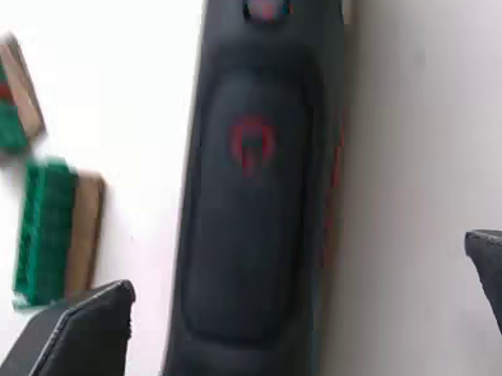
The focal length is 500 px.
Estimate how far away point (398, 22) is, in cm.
11.7
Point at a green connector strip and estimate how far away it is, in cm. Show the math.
Location: (46, 230)
Endpoints: (38, 304), (53, 161)
Apparent span = √((53 - 38)² + (304 - 161)²) = 144 px
Real span ≈ 4.3 cm
Distance from the camera = focal length × real span / apparent span = 500 × 4.3 / 144 = 14.9 cm
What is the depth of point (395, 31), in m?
0.117
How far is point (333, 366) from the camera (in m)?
0.122
